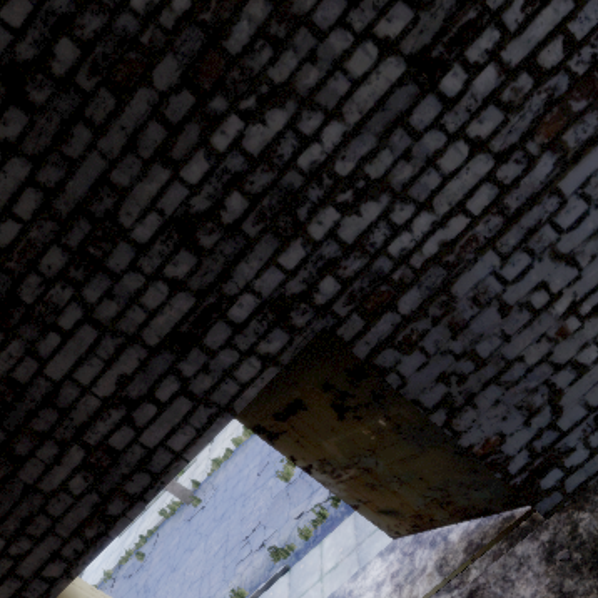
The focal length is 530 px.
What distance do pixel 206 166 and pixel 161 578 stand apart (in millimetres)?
16490

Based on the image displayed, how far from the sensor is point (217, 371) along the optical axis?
238 inches

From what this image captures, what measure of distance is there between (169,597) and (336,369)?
42.7 ft

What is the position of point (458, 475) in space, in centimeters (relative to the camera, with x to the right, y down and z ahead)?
(218, 240, 703)

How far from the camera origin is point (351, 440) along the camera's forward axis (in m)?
7.41

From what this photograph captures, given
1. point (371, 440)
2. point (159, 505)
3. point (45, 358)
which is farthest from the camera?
point (159, 505)

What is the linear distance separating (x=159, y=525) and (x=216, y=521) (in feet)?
20.2

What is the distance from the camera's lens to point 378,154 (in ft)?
17.4

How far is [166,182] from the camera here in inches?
215

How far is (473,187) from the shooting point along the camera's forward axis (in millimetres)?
5357

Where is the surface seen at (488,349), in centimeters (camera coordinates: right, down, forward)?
(216, 58, 587)

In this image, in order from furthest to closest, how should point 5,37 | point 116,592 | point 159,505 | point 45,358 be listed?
point 159,505, point 116,592, point 45,358, point 5,37

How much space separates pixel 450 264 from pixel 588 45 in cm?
243

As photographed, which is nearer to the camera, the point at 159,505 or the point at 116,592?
the point at 116,592

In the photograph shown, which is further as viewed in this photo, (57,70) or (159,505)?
(159,505)

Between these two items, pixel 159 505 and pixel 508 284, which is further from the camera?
pixel 159 505

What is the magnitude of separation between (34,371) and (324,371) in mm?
3283

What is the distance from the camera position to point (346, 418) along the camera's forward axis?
714 cm

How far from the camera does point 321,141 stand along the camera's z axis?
5279 mm

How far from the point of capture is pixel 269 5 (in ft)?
16.2

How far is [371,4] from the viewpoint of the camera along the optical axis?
193 inches

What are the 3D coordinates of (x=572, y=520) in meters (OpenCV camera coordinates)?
(3.37, 2.73, 6.25)

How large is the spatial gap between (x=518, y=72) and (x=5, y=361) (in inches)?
240
